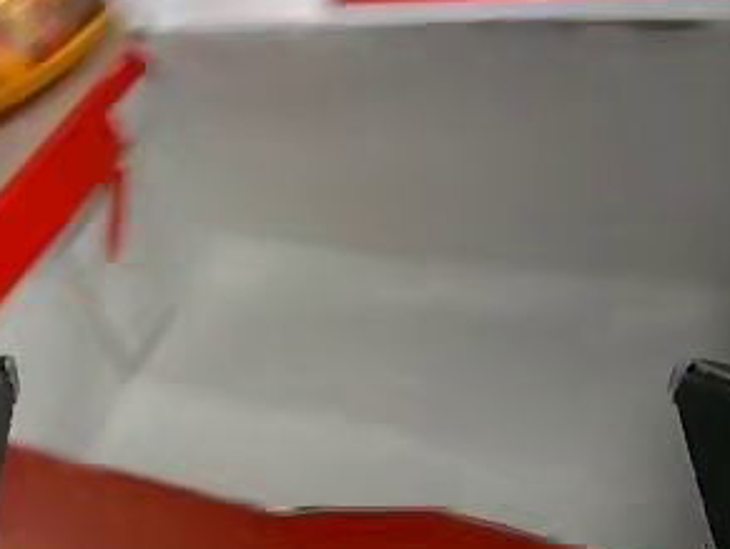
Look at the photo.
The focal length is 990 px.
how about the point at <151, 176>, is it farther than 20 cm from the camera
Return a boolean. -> True
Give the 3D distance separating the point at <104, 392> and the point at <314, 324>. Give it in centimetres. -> It's about 6.5 cm.
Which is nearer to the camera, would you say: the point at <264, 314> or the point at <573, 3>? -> It looks like the point at <573, 3> is nearer.
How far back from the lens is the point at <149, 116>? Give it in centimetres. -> 29.4 cm from the camera.
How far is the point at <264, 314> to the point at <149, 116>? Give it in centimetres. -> It comes to 6.9 cm.
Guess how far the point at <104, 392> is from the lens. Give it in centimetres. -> Somewhere near 28.3 cm.
